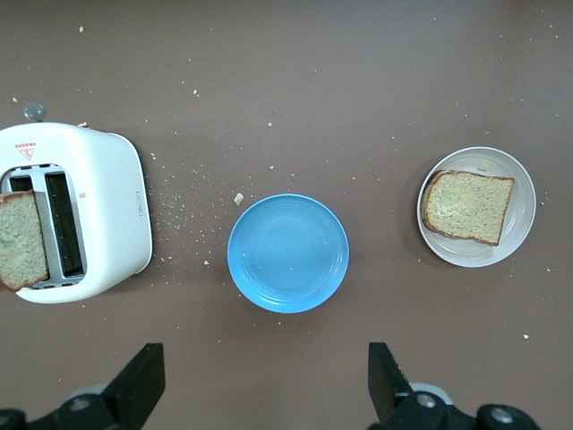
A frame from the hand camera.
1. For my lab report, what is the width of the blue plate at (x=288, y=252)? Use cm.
~19.9cm
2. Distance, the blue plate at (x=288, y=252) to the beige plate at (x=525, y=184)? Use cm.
~40.4cm
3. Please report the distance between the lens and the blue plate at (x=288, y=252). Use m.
~0.585m
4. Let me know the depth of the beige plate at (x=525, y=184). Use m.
~0.564m
